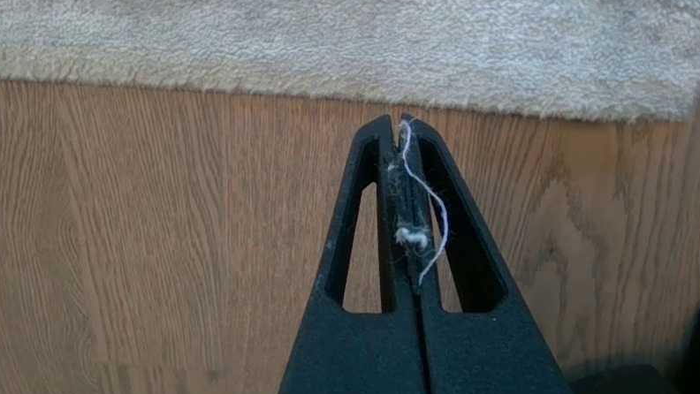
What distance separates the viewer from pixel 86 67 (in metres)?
0.42

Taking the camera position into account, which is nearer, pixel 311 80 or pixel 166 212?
pixel 311 80

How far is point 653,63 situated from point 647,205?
0.424 feet

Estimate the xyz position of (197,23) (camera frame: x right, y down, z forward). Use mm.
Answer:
(-108, -123, 400)

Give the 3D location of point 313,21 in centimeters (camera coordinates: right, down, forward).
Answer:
(-2.6, -12.4, 39.8)

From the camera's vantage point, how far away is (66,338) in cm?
55.4

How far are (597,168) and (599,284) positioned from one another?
0.11m

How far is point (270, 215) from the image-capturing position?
1.578 ft

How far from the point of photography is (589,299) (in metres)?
0.52

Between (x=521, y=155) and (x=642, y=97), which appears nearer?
(x=642, y=97)

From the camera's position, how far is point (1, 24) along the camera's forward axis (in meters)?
0.40

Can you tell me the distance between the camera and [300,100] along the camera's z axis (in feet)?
1.43

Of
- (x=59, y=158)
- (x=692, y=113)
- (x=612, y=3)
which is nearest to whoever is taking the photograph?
(x=612, y=3)

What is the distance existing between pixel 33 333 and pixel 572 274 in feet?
1.66

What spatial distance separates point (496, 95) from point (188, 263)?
29.5 cm

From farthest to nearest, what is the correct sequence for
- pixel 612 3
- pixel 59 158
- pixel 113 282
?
1. pixel 113 282
2. pixel 59 158
3. pixel 612 3

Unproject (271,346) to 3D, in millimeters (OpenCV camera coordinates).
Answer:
(-73, 140, 546)

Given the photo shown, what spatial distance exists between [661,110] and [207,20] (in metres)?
0.34

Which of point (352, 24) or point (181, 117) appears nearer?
point (352, 24)

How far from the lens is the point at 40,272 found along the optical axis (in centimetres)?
51.9

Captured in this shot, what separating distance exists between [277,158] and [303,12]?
4.67 inches

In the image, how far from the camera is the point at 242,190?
47.1 cm

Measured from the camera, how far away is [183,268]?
50.7 cm
